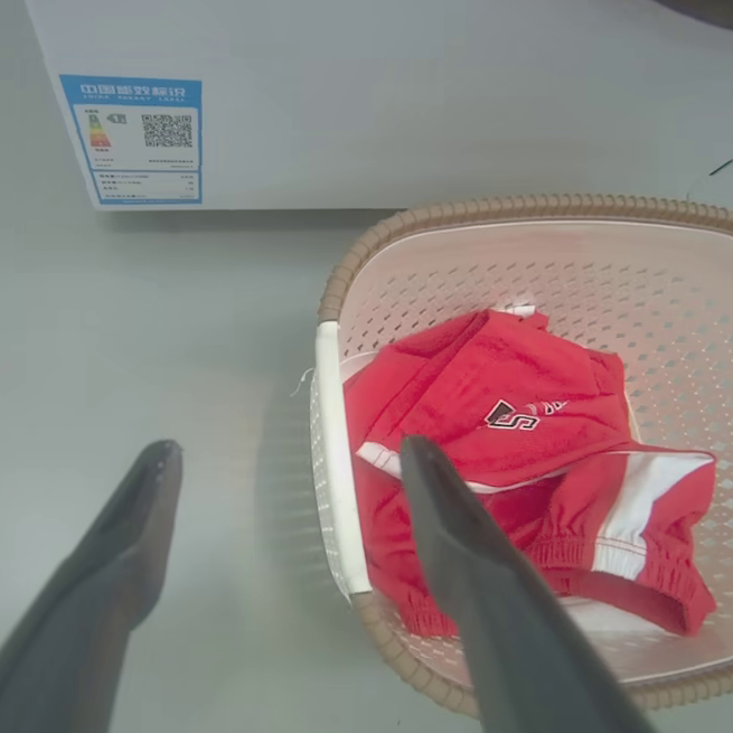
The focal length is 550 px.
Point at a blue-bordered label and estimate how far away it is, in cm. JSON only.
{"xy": [134, 113], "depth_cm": 28.8}
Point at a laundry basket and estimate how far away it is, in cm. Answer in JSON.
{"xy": [666, 281], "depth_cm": 34.2}
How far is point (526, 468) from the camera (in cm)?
31.3
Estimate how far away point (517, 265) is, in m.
0.326
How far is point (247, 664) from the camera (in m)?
0.345
